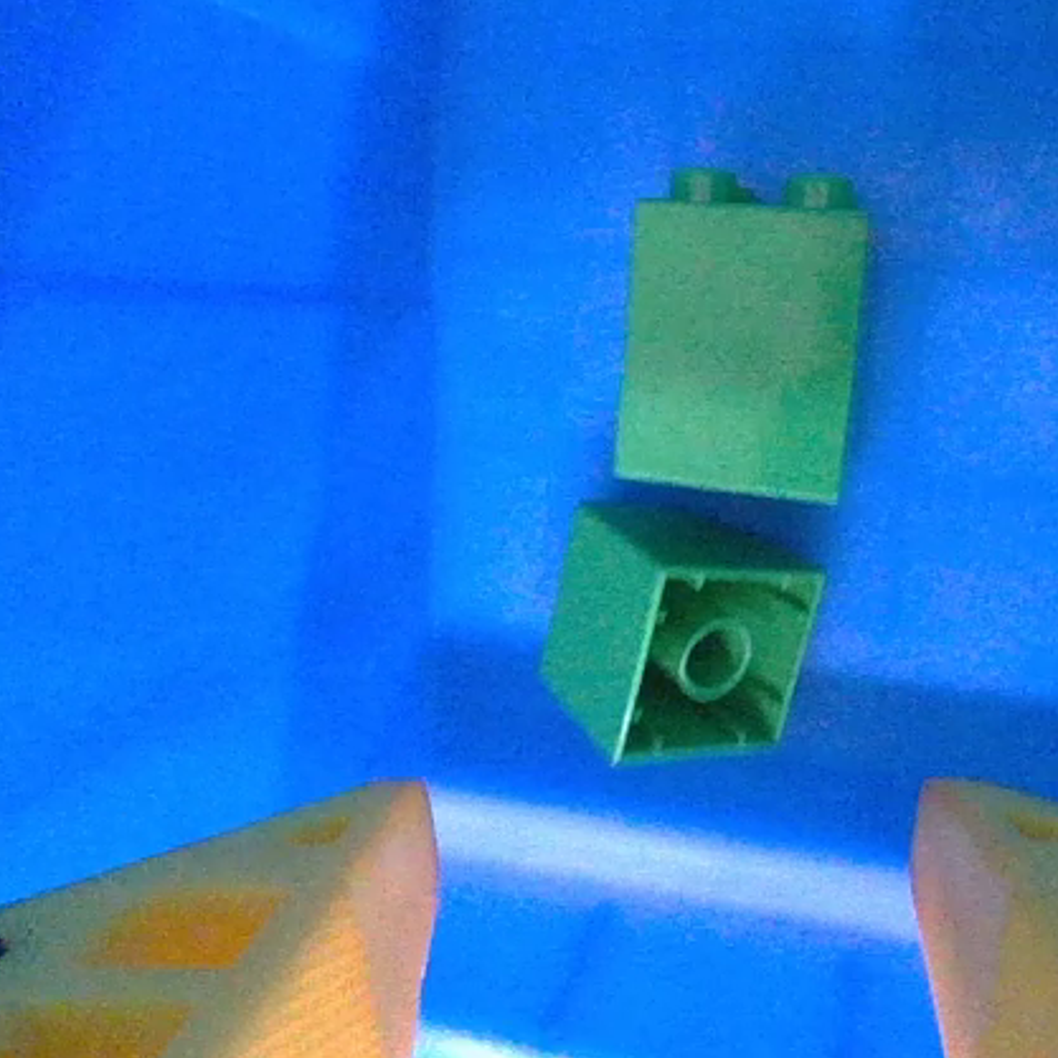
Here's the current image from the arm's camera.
<question>Give me the width of the green lego at (681, 630), please.</question>
<answer>4.1 centimeters</answer>
